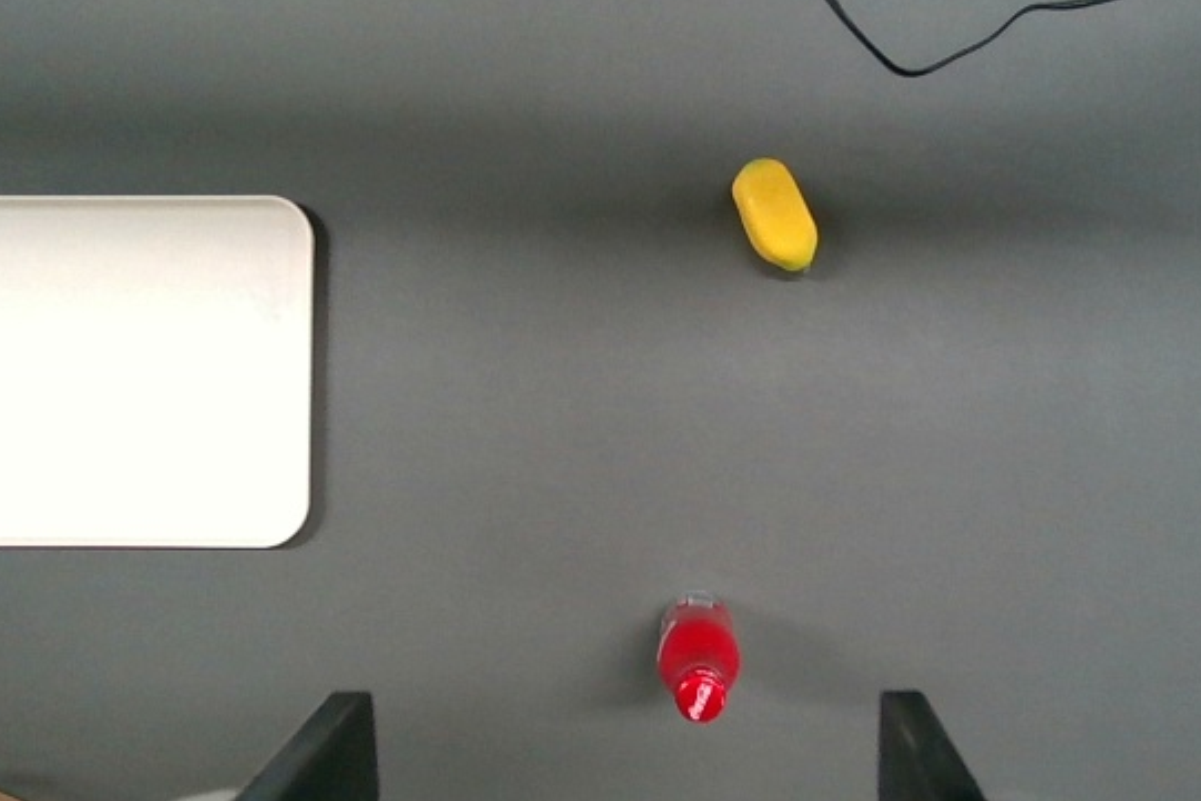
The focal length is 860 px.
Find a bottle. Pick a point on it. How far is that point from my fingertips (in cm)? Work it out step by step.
Where the fingertips would meet: pixel (618, 707), depth ≈ 15.5 cm
Bottle: pixel (698, 655), depth ≈ 49.1 cm
Forward = object depth - fingertip depth = 49.1 - 15.5 = 33.6 cm
Right of the fingertips ≈ 2.5 cm
Down from the fingertips ≈ 8.6 cm
Straight-line distance = √(forward² + right² + down²) = √(33.6² + 2.5² + 8.6²) = 34.8 cm
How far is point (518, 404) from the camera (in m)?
0.651
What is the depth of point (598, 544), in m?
0.648
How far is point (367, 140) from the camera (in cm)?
65.7
